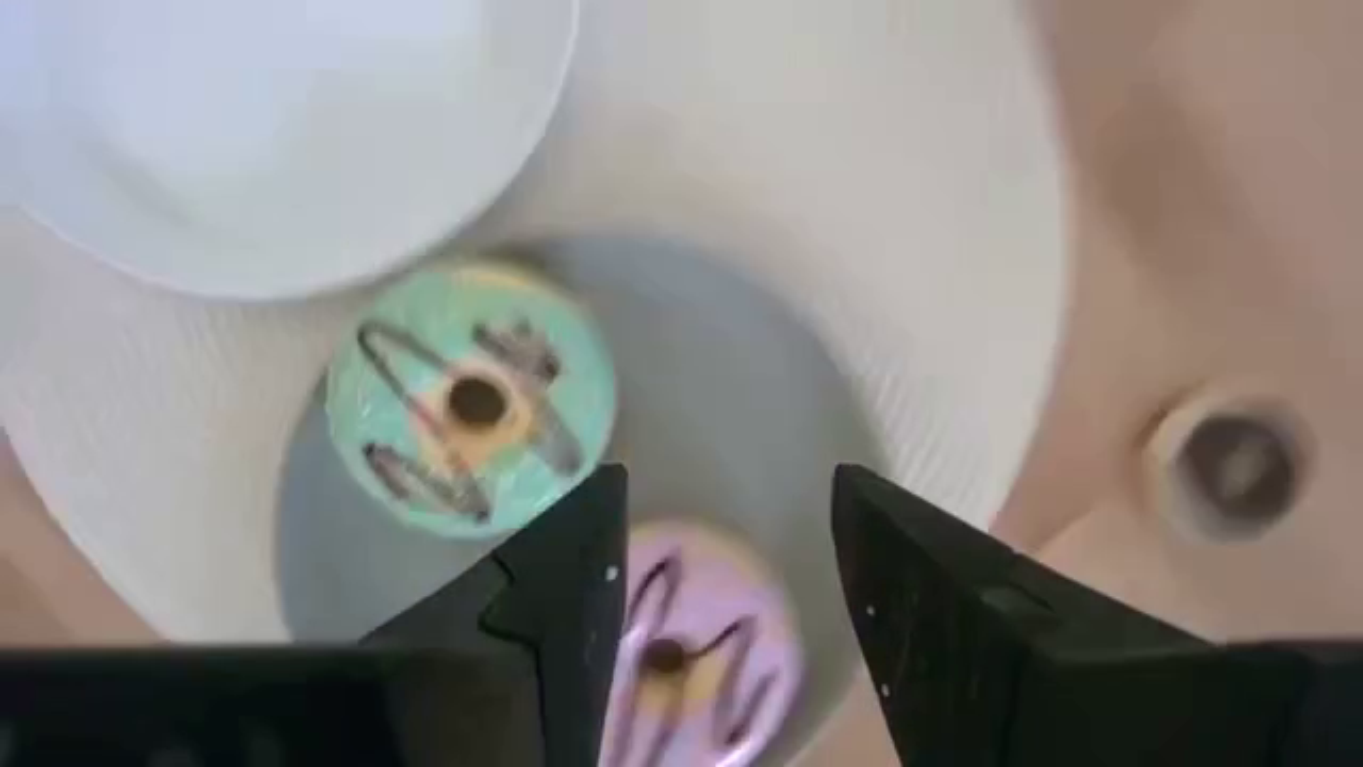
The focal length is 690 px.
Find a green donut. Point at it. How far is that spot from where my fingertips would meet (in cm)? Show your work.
Where the fingertips would meet: pixel (746, 499), depth ≈ 10.9 cm
Green donut: pixel (469, 403), depth ≈ 19.8 cm
Ahead = object depth - fingertip depth = 19.8 - 10.9 = 8.9 cm
Right of the fingertips ≈ -7.1 cm
Down from the fingertips ≈ -1.2 cm
Distance = sqrt(ahead^2 + right^2 + down^2) = sqrt(8.9^2 + (-7.1)^2 + (-1.2)^2) = 11.4 cm
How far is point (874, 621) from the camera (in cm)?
8.7
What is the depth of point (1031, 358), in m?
0.246
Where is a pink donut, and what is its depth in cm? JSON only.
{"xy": [693, 640], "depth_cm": 21.0}
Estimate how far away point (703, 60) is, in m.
0.237
